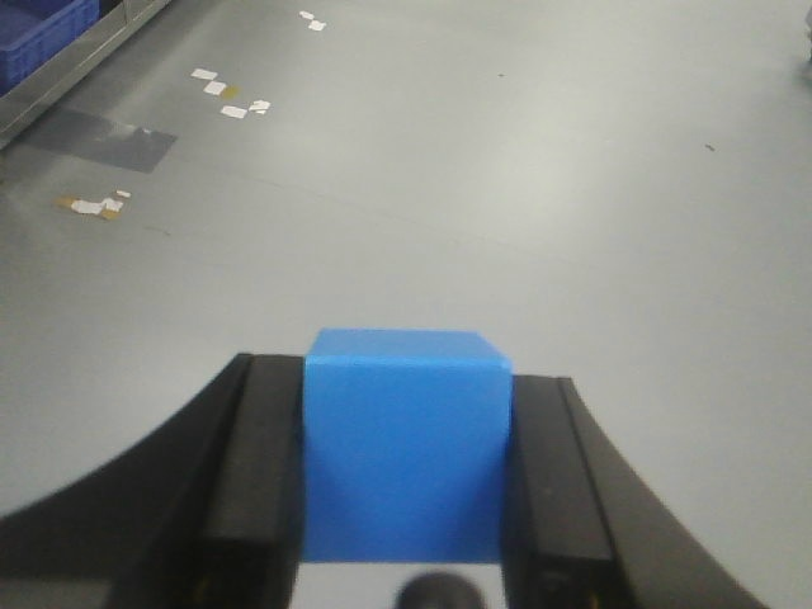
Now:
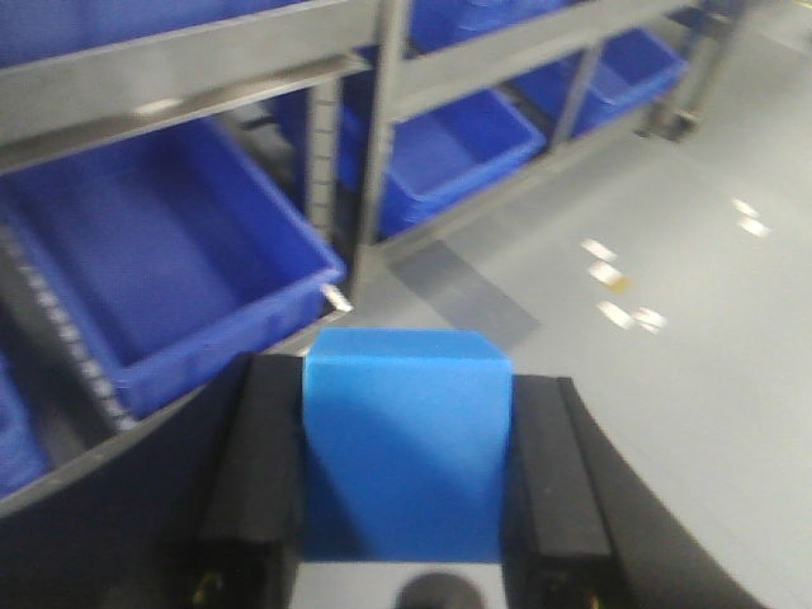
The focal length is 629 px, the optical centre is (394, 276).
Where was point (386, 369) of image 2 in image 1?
moved
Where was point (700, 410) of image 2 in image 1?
[547, 248]
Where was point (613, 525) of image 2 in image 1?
on the gripper
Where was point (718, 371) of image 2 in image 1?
[559, 218]
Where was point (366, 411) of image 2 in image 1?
moved
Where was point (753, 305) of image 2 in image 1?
[582, 167]
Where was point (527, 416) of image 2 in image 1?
on the gripper
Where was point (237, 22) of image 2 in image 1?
out of view
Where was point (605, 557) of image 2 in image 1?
on the gripper
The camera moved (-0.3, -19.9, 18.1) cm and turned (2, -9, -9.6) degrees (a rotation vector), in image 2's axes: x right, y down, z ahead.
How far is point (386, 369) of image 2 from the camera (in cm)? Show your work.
Match in image 1: it moved, so can't triangulate
Depth ≈ 10.1 cm
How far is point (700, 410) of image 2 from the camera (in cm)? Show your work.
Match in image 1: (547, 248)
Lens distortion: small
Corrected for the turn = (547, 248) rotated by (-2, 9, 9.6) degrees = (657, 305)
Disparity in y = 305 − 410 = -105 px
Pixels from centre = 305 − 276 = 29 px
Depth = (focal length × move down − pixels from centre × move ahead) / disparity = (629 × (-19.9) − 29 × 18.1) / (-105) = (-12517.1 − 524.9) / (-105) = -13042 / (-105) = 124.2 cm
